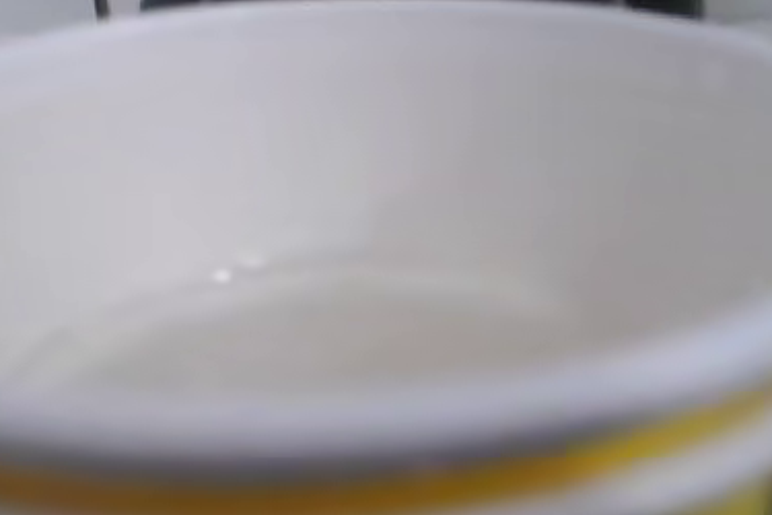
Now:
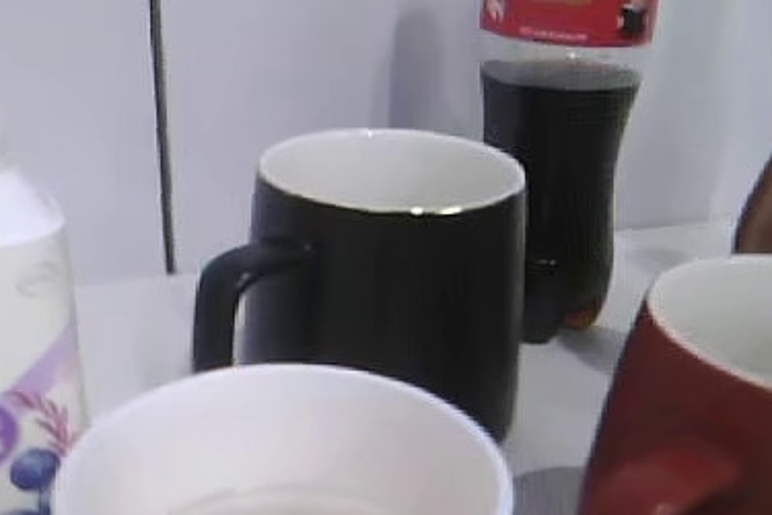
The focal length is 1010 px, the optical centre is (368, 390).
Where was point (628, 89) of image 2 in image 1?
out of view
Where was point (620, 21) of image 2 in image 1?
out of view
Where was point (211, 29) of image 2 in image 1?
out of view
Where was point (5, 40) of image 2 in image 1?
out of view
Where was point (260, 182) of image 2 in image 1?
out of view
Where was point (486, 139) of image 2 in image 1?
out of view
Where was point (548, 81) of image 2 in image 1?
out of view
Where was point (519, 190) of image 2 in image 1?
out of view
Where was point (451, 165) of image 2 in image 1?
out of view
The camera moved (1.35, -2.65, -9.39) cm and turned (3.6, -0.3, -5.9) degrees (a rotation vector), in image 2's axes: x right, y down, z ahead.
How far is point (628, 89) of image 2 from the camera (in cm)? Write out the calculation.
Match in image 1: out of view, so can't triangulate
Depth by eye ~ 35.6 cm
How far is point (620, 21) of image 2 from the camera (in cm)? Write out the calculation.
Match in image 1: out of view, so can't triangulate
Depth by eye ~ 33.6 cm
